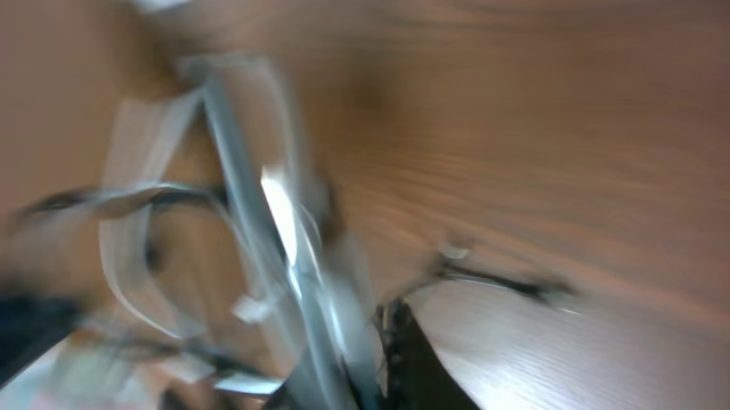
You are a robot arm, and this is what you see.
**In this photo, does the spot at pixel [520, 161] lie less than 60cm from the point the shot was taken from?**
yes

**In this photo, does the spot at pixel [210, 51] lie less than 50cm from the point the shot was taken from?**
no

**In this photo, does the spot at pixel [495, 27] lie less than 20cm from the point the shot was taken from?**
no

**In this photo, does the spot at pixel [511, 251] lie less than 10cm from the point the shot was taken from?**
no

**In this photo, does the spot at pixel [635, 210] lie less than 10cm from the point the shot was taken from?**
no

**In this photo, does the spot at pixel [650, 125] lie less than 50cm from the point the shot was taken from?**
yes

